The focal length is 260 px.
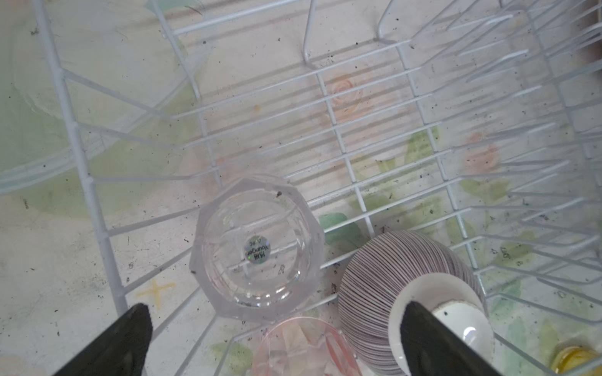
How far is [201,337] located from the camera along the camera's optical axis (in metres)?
0.225

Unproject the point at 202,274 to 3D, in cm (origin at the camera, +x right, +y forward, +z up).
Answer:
(-4.7, 12.1, -3.8)

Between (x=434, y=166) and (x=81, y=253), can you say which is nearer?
(x=81, y=253)

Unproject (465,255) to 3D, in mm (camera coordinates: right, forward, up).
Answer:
(159, 271, -61)

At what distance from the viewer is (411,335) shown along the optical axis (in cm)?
10.2

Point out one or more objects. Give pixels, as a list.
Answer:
- dish rack (80, 150)

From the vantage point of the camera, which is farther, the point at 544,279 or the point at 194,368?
the point at 544,279

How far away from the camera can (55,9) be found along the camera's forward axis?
0.696 ft

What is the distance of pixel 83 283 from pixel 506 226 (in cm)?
39.9

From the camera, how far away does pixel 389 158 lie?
0.860 feet

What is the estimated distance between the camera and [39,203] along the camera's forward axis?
206 millimetres

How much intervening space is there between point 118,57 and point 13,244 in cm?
17.7

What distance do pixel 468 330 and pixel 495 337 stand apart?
13.1 cm

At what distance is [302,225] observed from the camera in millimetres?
132

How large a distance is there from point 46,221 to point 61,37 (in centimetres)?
15.8

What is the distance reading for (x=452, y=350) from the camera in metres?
0.080

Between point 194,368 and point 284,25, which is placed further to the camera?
point 284,25

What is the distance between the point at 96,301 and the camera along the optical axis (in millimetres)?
212
